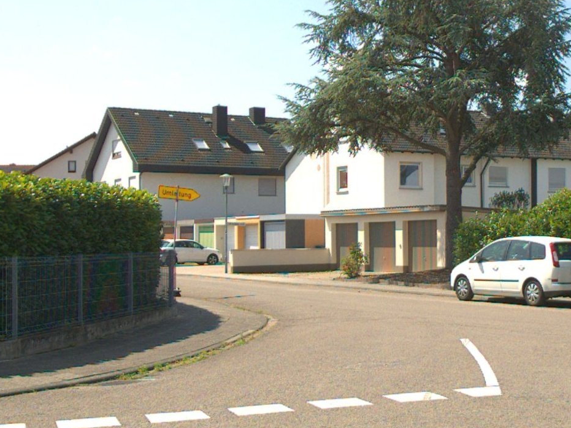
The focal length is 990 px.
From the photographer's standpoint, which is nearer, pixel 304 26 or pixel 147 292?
pixel 147 292

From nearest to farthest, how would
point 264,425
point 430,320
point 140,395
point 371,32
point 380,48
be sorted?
point 264,425 < point 140,395 < point 430,320 < point 380,48 < point 371,32

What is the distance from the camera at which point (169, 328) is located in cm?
1753

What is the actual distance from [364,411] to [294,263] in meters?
38.0

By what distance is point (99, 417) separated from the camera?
8772 mm

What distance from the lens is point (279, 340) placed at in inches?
617

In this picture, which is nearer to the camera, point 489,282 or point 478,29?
point 489,282

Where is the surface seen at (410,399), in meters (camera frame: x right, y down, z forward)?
(1.15, 1.63, 9.05)

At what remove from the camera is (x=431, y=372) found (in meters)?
11.0

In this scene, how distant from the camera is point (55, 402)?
9908 mm

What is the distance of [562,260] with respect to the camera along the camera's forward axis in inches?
893

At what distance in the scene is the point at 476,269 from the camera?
81.5 ft

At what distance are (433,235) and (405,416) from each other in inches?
1291

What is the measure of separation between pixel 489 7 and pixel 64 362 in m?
21.5

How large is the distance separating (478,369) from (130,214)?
8549mm

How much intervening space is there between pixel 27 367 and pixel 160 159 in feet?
190

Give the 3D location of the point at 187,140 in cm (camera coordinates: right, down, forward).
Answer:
(-712, -515, 7355)

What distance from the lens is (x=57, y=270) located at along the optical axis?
49.8 feet

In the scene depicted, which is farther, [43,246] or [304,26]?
[304,26]

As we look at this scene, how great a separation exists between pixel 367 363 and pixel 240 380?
179cm

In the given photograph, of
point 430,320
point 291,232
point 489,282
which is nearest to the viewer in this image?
point 430,320

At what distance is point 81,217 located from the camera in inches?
633

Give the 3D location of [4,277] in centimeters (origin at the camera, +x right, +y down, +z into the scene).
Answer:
(-387, 83, 1399)
